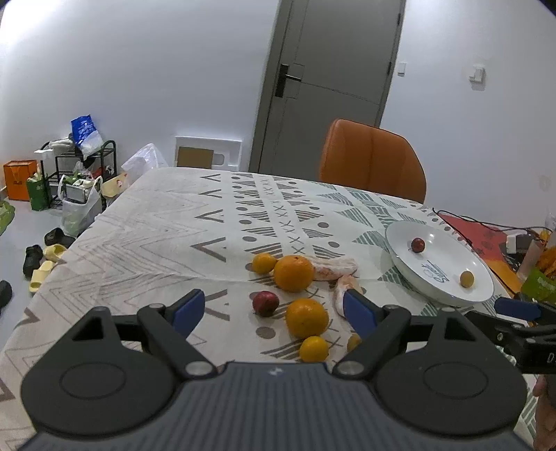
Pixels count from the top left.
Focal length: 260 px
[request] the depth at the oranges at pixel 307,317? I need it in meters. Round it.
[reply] Depth: 0.21 m.
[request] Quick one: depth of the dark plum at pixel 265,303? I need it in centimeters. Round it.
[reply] It's about 23 cm away.
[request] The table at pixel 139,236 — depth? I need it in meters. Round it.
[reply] I'd say 0.30 m.
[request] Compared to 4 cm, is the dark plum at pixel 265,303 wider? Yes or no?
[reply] no
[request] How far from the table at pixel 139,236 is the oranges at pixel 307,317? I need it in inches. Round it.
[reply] Around 9 in.
